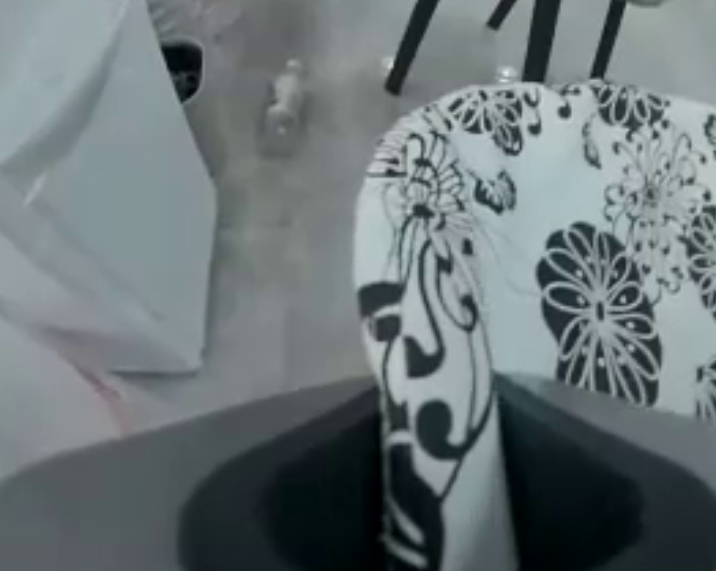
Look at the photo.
* **the spot at pixel column 583, row 6 z distance from camera:** 103.8 cm
* **the spot at pixel column 127, row 244 distance from lens:** 39.2 cm
* **the spot at pixel column 334, row 129 distance to camera:** 77.6 cm
* **measured depth of the spot at pixel column 411, row 4:** 96.3 cm
* **depth at the spot at pixel column 244, row 83:** 81.8 cm
* **greater camera distance (the spot at pixel column 293, row 132, the spot at pixel column 222, row 293):** the spot at pixel column 293, row 132
